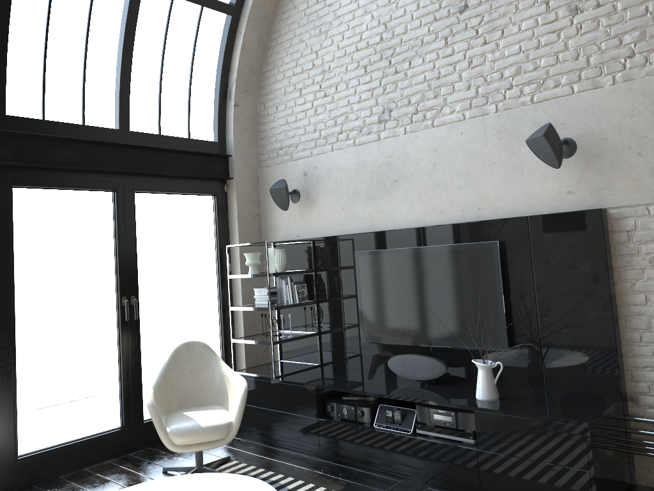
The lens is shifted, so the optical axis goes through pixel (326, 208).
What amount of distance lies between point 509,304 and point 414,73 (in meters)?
2.00

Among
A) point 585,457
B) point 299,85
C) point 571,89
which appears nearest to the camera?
point 585,457

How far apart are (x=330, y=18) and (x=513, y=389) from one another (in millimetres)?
3578

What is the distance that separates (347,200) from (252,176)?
4.18 ft

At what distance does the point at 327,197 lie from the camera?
5292mm

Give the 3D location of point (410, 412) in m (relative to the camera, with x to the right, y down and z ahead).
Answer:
(0.58, 1.42, 3.95)

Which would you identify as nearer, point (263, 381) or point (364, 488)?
point (364, 488)

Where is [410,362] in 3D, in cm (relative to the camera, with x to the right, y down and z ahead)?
(63, 115, 424)

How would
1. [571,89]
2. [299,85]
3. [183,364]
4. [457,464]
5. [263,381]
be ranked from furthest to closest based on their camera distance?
1. [299,85]
2. [263,381]
3. [183,364]
4. [571,89]
5. [457,464]

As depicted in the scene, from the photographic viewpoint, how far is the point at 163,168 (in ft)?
17.2

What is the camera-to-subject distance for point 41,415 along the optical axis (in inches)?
249

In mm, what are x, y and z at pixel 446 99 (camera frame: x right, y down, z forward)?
(942, -863, 4469)

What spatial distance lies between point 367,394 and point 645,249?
6.80 ft

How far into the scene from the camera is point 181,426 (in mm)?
3886

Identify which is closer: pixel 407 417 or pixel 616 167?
pixel 616 167

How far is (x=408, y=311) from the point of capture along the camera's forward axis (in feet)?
14.7

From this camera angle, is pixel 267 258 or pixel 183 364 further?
pixel 267 258

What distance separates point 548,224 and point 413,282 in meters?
1.13

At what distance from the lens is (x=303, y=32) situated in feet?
18.2

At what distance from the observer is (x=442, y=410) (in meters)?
3.70

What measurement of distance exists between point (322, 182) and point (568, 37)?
2432mm

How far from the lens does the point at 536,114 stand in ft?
13.0

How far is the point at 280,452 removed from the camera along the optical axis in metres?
4.54
